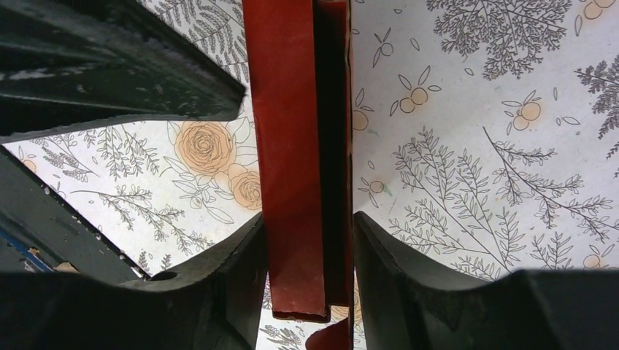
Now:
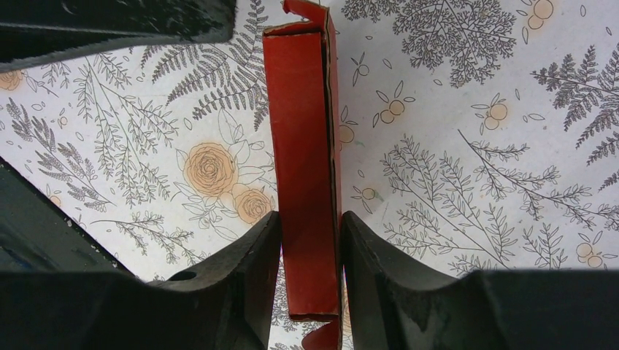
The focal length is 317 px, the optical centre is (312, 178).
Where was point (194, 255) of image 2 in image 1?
[184, 234]
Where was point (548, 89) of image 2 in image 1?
[590, 91]
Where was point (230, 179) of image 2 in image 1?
[226, 158]
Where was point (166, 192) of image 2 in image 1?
[154, 167]
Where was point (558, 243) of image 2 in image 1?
[566, 252]
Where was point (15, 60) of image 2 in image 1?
moved
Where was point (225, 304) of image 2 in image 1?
on the gripper
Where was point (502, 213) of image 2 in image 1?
[515, 218]
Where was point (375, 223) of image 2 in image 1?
[380, 218]
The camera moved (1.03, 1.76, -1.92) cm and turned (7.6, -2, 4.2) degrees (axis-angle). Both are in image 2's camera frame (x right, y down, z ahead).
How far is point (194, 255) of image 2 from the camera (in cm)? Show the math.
In image 1: (184, 234)
Lens distortion: small
Without the rotation = (184, 234) rotated by (-7.6, 2, -4.2) degrees = (199, 287)
Shift in y = 287 - 255 = 32 px
Pixels from centre = 287 - 178 = 109 px
Depth = (focal length * move down - pixels from centre * move ahead) / shift = (317 * 1.76 - 109 * (-1.92)) / 32 = (557.92 - (-209.28)) / 32 = 767.2 / 32 = 24.0 cm
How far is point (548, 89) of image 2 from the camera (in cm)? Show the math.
In image 1: (590, 91)
Lens distortion: small
Without the rotation = (590, 91) rotated by (-7.6, 2, -4.2) degrees = (595, 113)
Shift in x = 595 - 548 = 47 px
Pixels from centre = 595 - 312 = 283 px
Depth = (focal length * move right - pixels from centre * move ahead) / shift = (317 * 1.03 - 283 * (-1.92)) / 47 = (326.51 - (-543.36)) / 47 = 869.87 / 47 = 18.5 cm
